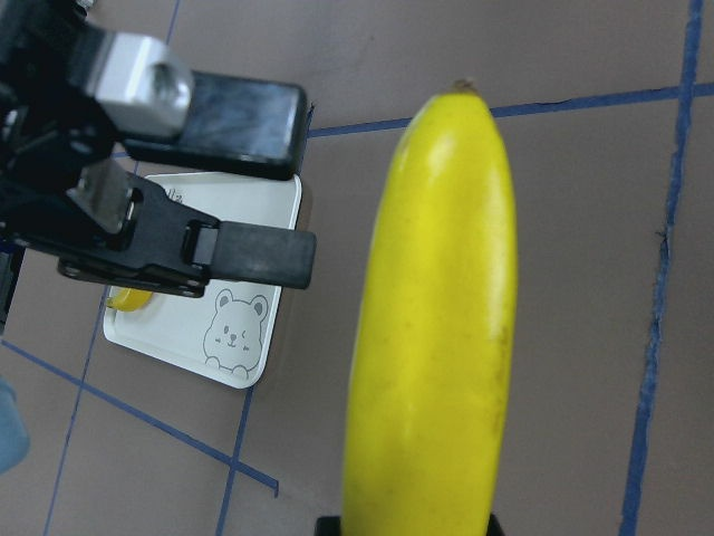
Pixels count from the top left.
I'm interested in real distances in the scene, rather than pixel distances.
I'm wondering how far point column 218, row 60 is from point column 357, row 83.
Around 308mm.
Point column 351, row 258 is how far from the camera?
Around 546mm.
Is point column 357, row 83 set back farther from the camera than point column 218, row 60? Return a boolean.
False
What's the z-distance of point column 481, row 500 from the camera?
Around 131mm.
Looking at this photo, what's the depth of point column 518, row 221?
Around 450mm.
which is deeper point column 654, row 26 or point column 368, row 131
Point column 368, row 131.
